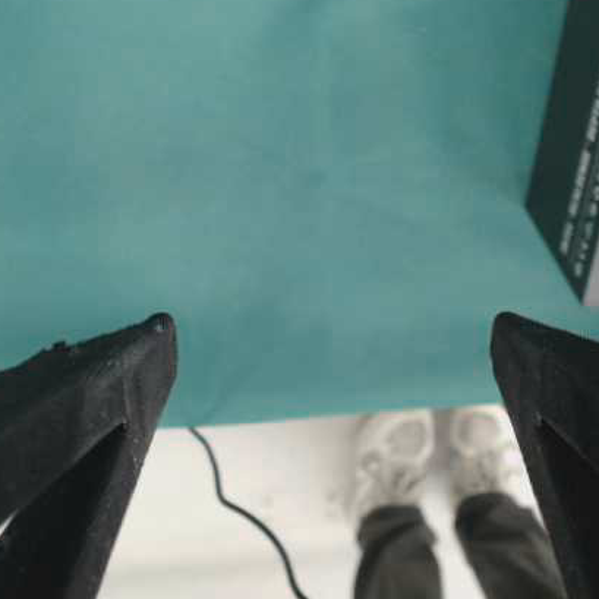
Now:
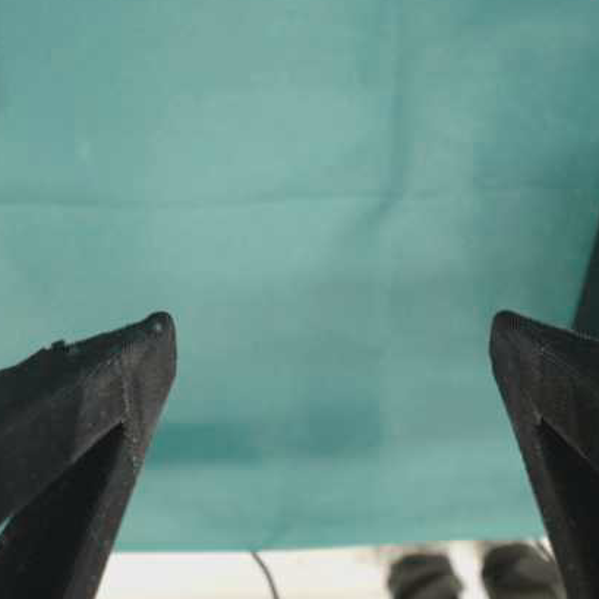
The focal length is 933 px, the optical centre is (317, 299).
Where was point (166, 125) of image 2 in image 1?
out of view
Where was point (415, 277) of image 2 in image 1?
[355, 66]
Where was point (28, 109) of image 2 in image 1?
out of view
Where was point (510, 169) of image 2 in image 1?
out of view
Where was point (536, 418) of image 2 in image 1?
on the gripper
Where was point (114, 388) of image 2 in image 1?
on the gripper
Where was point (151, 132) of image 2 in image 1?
out of view
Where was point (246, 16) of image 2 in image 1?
out of view
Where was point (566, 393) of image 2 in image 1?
on the gripper
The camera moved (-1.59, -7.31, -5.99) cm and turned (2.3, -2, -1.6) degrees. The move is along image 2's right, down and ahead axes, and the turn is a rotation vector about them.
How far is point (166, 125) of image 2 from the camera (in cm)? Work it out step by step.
In image 1: out of view, so can't triangulate
Depth: about 41.8 cm
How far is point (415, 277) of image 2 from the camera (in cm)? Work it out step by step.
In image 1: (355, 66)
Lens distortion: small
Without the rotation = (355, 66) rotated by (-2.3, 2, 1.6) degrees = (393, 107)
Disparity in y = 107 - 277 = -170 px
Pixels from centre = 107 - 299 = -192 px
Depth = (focal length * move down - pixels from centre * move ahead) / disparity = (933 * (-7.31) - (-192) * (-5.99)) / (-170) = (-6820.23 - 1150.08) / (-170) = -7970.31 / (-170) = 46.9 cm
